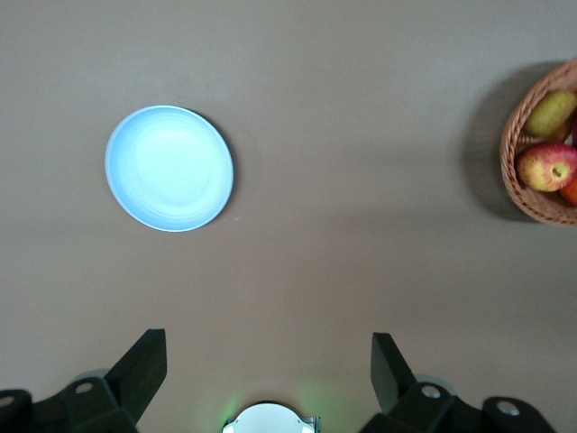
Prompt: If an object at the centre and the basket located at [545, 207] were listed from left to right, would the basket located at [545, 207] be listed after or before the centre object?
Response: after

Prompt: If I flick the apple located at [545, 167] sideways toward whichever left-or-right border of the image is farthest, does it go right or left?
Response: left

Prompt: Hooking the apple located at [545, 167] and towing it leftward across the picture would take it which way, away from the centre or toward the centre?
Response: toward the centre

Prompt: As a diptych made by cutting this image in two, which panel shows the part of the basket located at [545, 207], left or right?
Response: right

